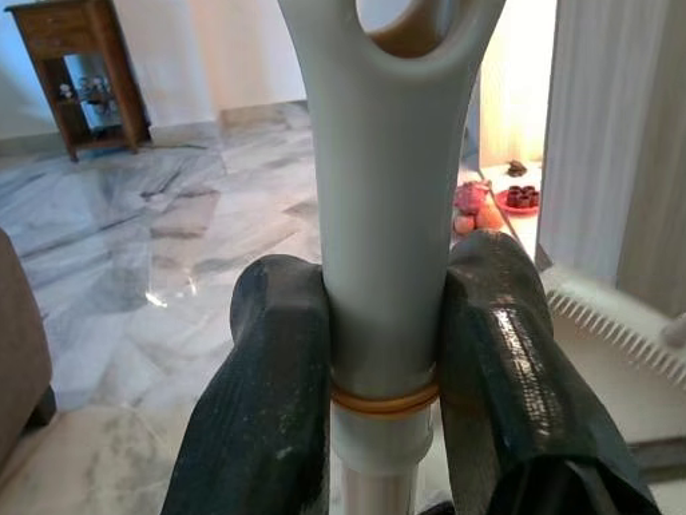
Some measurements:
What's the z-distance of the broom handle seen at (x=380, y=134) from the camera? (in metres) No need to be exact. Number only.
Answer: 0.07
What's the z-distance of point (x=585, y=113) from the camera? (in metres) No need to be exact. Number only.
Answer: 0.99
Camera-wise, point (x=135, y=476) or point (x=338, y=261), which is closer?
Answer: point (x=338, y=261)
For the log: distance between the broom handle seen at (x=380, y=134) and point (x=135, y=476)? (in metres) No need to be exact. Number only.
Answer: 1.09
